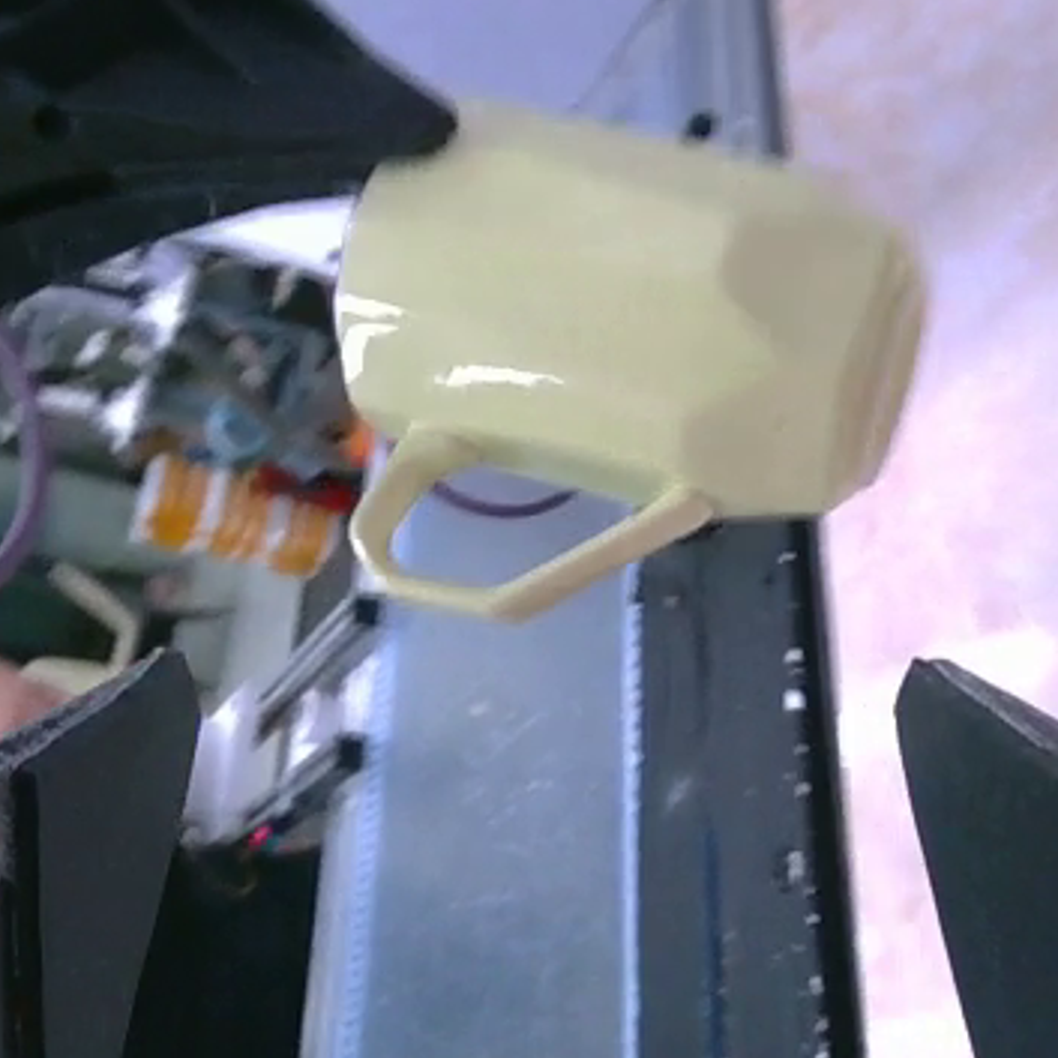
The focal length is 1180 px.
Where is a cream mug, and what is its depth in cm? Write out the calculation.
Location: (669, 328)
Opposite edges: (340, 335), (892, 432)
Span in pixels = √((892 - 340)² + (432 - 335)²) = 560 px
Real span ≈ 11.8 cm
Distance from the camera = focal length · real span / span in pixels = 1180 · 11.8 / 560 = 24.9 cm
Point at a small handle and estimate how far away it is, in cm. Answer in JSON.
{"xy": [430, 457], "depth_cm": 26.0}
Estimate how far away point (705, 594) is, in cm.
53.9
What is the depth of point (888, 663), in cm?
42.8
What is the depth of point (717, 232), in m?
0.230
